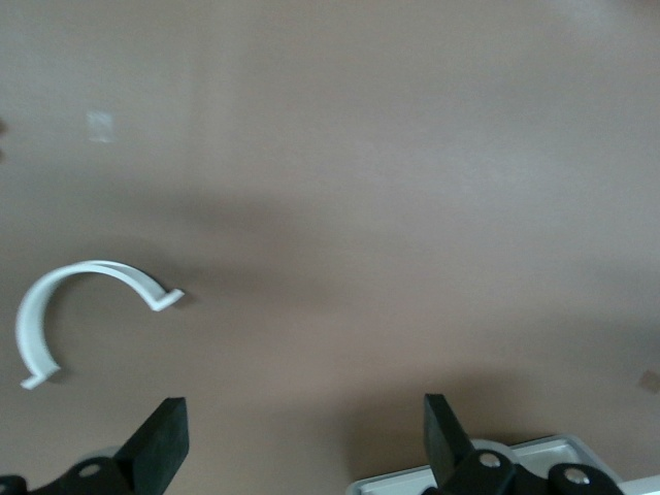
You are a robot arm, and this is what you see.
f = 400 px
the white curved strip at [33, 314] L/R ... left
depth reading for the white curved strip at [33, 314] ... 428 millimetres
